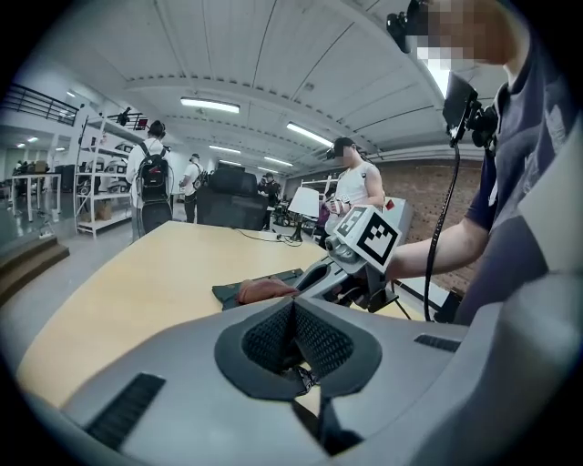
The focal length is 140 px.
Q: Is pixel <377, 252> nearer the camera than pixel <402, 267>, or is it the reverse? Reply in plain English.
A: Comparing how far pixel <377, 252> and pixel <402, 267> are from the camera, the nearer is pixel <377, 252>.
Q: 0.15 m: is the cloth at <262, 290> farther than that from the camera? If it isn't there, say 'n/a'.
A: yes
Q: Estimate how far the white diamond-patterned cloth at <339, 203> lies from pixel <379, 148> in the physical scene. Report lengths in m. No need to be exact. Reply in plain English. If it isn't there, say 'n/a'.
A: n/a
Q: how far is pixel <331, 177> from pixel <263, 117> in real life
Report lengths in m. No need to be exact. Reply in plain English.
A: In the real scene, pixel <263, 117> and pixel <331, 177> are separated by 2.5 m, point to point.
